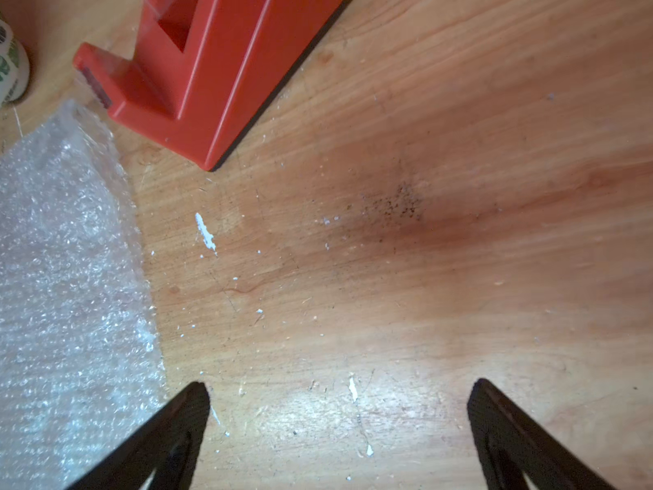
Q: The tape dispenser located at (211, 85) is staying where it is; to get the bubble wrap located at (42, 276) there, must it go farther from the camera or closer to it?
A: Closer
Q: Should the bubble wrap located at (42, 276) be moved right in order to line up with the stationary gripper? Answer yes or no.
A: Yes
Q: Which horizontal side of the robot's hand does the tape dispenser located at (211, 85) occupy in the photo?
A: Left
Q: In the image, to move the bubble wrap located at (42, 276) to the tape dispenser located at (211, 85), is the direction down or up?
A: Up
